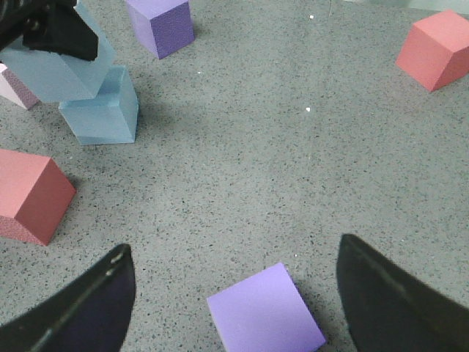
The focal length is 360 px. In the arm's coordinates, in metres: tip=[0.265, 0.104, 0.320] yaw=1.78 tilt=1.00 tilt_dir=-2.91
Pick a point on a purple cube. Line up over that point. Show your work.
Purple cube: pixel (162, 22)
Spot straight below the gripper: below the image
Gap right in the image: about -0.096 m
Gap up in the image: about 0.370 m
Image right, in the arm's axes = (cos(yaw), sin(yaw)) = (cos(1.78), sin(1.78)) = (-0.208, 0.978)
Image up, in the arm's axes = (-sin(yaw), cos(yaw)) = (-0.978, -0.208)
Move = gap right * image right + gap up * image up = -0.096 * (-0.208, 0.978) + 0.370 * (-0.978, -0.208) = (-0.342, -0.171) m
Goal = tip + move = (0.265, 0.104) + (-0.342, -0.171) = (-0.077, -0.067) m
Length of the move = sqrt((-0.342)^2 + (-0.171)^2) = 0.382 m
Already lined up (within 0.02 m)? 0.382 >= 0.02, so no
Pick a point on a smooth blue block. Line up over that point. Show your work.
Smooth blue block: pixel (105, 119)
Spot straight below the gripper: below the image
Gap right in the image: about -0.142 m
Gap up in the image: about 0.219 m
Image right, in the arm's axes = (cos(yaw), sin(yaw)) = (cos(1.78), sin(1.78)) = (-0.208, 0.978)
Image up, in the arm's axes = (-sin(yaw), cos(yaw)) = (-0.978, -0.208)
Move = gap right * image right + gap up * image up = -0.142 * (-0.208, 0.978) + 0.219 * (-0.978, -0.208) = (-0.185, -0.184) m
Goal = tip + move = (0.265, 0.104) + (-0.185, -0.184) = (0.080, -0.080) m
Length of the move = sqrt((-0.185)^2 + (-0.184)^2) = 0.261 m
Already lined up (within 0.02 m)? 0.261 >= 0.02, so no
